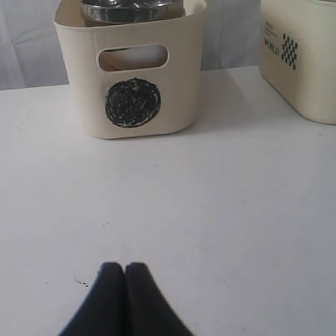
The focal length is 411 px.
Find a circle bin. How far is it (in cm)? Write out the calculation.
Location: (133, 76)
Endpoints: (65, 69), (200, 69)
Apparent size = 200 - 65 = 135 px
Actual size ≈ 15.8 cm
Depth = focal length × actual size / apparent size = 411 × 15.8 / 135 = 48.1 cm
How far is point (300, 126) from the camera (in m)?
0.518
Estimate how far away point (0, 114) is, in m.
0.635
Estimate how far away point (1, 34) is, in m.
0.734
